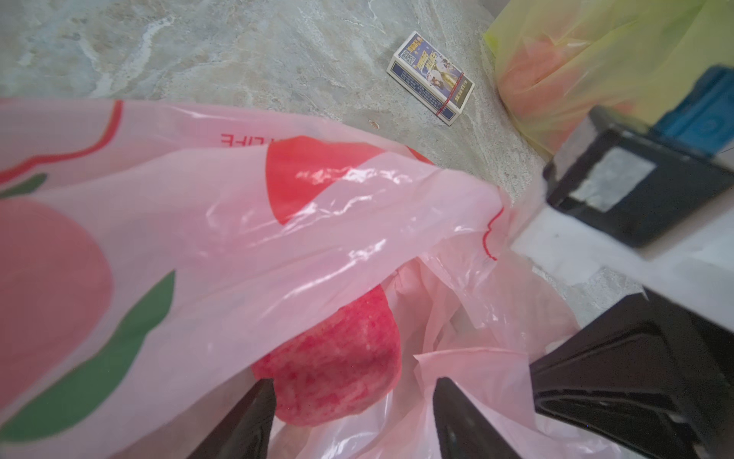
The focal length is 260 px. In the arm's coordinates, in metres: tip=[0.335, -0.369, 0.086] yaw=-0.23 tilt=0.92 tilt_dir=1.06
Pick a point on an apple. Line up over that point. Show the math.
Apple: pixel (338, 369)
Spot straight below the gripper: (332, 377)
Offset right in the image ≈ 0.002 m
Offset up in the image ≈ 0.004 m
Image right, in the arm's axes = (cos(yaw), sin(yaw)) = (cos(-0.23), sin(-0.23)) = (0.974, -0.228)
Image up, in the arm's axes = (-sin(yaw), cos(yaw)) = (0.228, 0.974)
Move = offset right · image right + offset up · image up = 0.002 · (0.974, -0.228) + 0.004 · (0.228, 0.974) = (0.003, 0.003) m
New position = tip + move = (0.335, -0.369) + (0.003, 0.003) = (0.338, -0.366) m
Distance to move = √(0.003² + 0.003²) = 0.004 m
Lined up to begin with (within 0.02 m)? 0.004 < 0.02, so yes
